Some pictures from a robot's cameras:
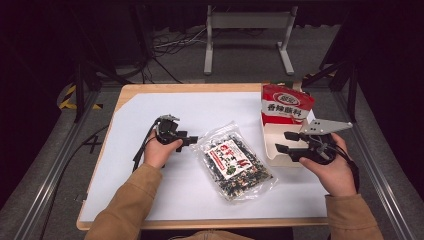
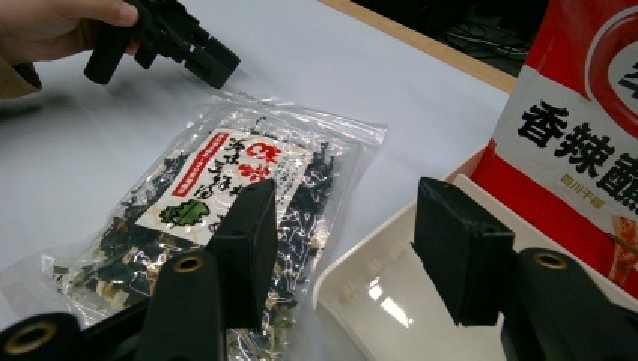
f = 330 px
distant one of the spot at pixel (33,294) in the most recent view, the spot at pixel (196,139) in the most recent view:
the spot at pixel (196,139) in the most recent view
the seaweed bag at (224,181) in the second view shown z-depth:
268 mm
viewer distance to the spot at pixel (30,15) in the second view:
272 mm
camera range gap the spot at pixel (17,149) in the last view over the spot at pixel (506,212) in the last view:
111 mm
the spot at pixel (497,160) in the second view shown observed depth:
238 mm
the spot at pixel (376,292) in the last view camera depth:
233 mm
